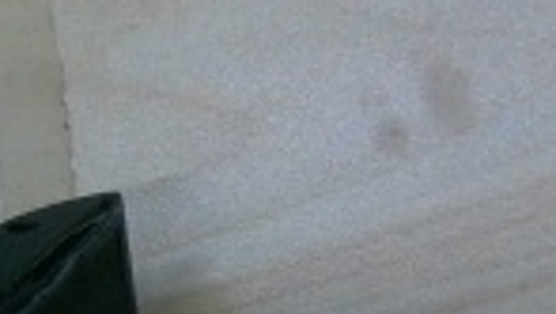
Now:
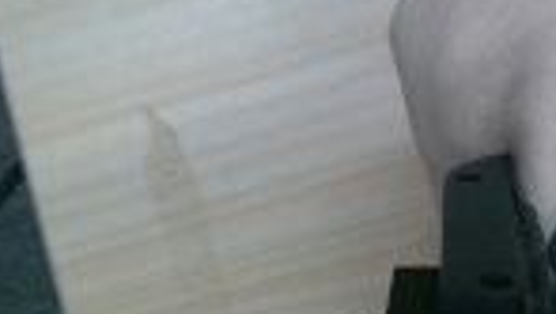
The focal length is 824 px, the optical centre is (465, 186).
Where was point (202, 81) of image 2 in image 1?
out of view
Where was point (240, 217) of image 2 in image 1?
out of view
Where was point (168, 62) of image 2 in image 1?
out of view
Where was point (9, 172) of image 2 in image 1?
out of view
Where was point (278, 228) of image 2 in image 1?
out of view
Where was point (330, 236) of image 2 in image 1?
out of view
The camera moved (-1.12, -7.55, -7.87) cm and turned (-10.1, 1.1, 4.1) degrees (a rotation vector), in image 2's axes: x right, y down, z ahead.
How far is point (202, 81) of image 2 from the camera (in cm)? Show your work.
Match in image 1: out of view, so can't triangulate
Depth ~ 18.6 cm
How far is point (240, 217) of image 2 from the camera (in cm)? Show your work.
Match in image 1: out of view, so can't triangulate
Depth ~ 18.3 cm
